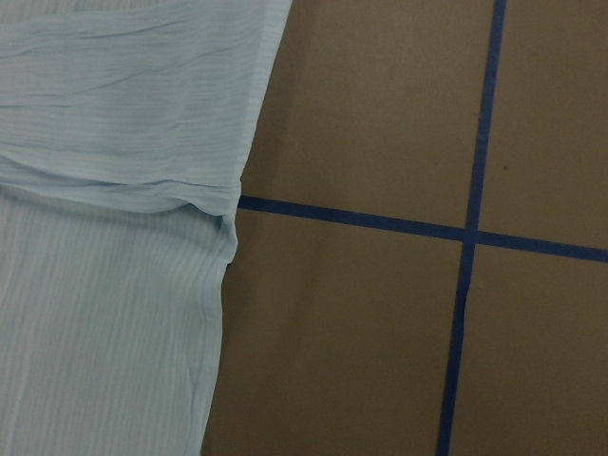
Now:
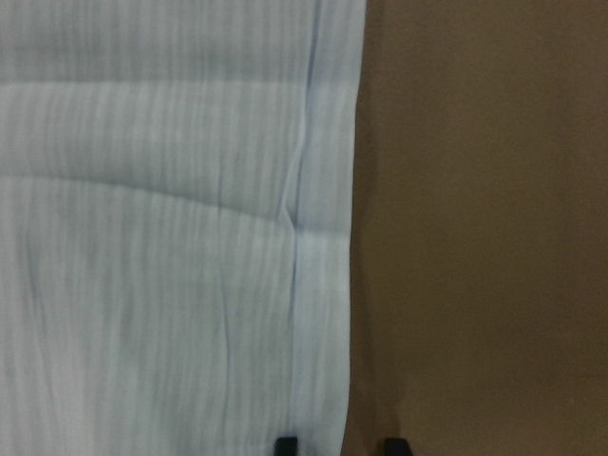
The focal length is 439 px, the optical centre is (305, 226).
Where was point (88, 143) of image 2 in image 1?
out of view
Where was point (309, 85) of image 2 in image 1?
out of view
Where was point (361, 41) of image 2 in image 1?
out of view
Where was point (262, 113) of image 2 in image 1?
out of view
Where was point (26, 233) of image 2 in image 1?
out of view
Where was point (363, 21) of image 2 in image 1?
out of view
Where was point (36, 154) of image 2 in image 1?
out of view
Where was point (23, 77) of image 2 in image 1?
out of view
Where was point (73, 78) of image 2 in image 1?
out of view
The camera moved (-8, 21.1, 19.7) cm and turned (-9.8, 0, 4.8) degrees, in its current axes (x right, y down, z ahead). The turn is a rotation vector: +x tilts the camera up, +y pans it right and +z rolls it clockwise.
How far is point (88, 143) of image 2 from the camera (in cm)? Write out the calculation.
Same point in image 1: out of view, so can't triangulate
Depth ≈ 13.4 cm
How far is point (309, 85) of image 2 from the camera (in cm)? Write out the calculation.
Same point in image 1: out of view, so can't triangulate
Depth ≈ 13.8 cm
